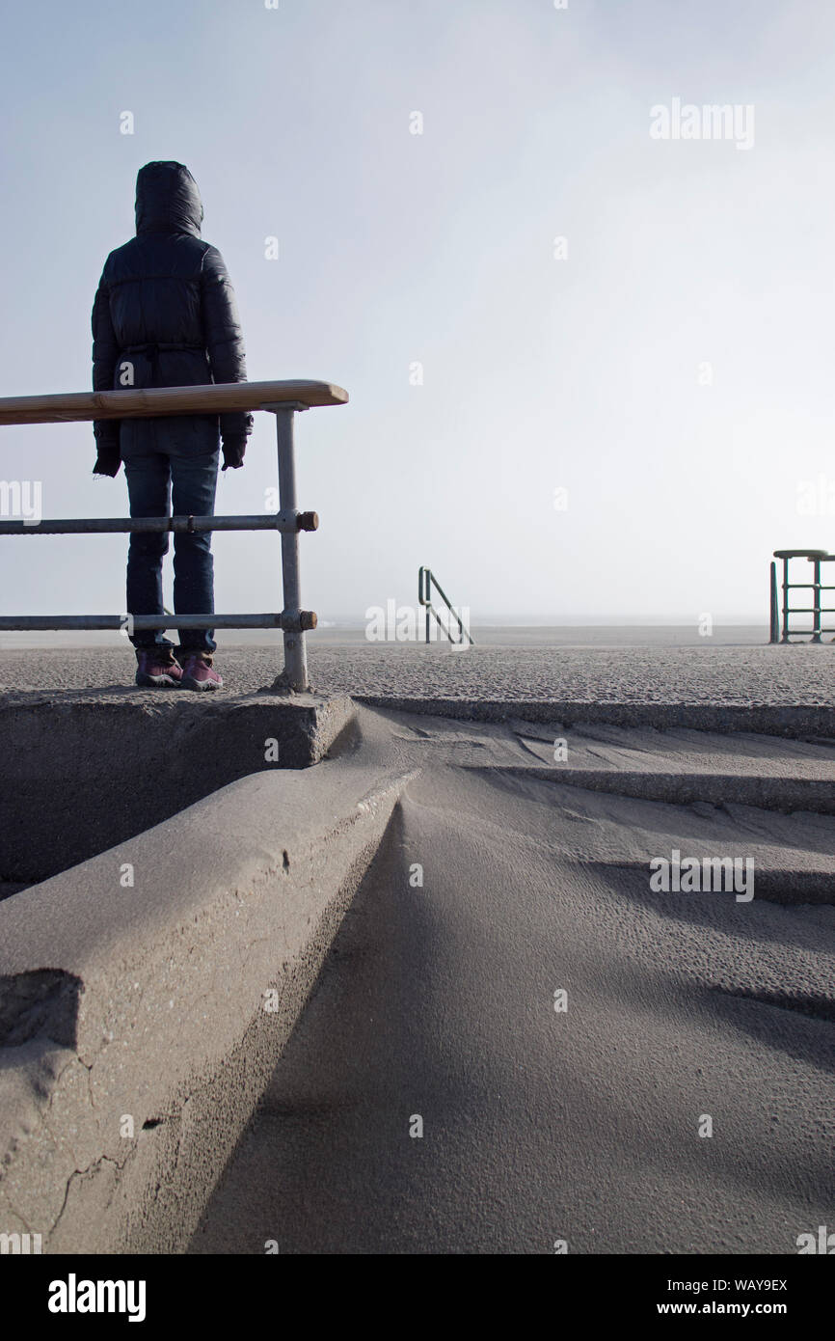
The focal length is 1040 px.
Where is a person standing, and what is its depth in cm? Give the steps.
Position in the image: (172, 451)
Endpoints: (164, 165), (175, 684)
Size in the image = sqrt((175 - 164)^2 + (684 - 165)^2) = 519 px
Real size ≈ 169.0 cm
Depth = focal length * real size / size in the image = 1040 * 169.0 / 519 = 338.7 cm
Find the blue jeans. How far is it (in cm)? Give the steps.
Position in the image: (188, 547)
Endpoints: (172, 453), (172, 643)
Size in the image = 643 - 453 = 190 px
Real size ≈ 62.0 cm
Depth = focal length * real size / size in the image = 1040 * 62.0 / 190 = 339.4 cm
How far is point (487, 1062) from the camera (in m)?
1.97
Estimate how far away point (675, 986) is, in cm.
214.0
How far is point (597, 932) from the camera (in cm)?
227.2
